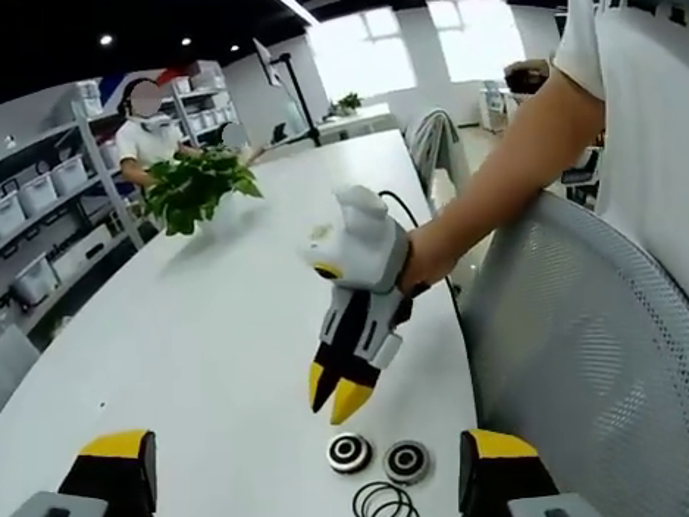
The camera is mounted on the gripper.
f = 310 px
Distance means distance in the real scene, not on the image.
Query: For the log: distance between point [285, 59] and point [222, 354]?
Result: roughly 209.8 cm
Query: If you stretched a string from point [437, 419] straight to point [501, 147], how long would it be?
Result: It comes to 28.7 cm.
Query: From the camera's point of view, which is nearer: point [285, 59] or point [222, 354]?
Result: Point [222, 354] is in front.
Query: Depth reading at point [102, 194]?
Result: Its depth is about 223.2 cm.
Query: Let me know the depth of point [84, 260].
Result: Close to 186.2 cm.
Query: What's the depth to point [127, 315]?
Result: Somewhere near 68.4 cm.
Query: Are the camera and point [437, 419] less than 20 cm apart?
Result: no
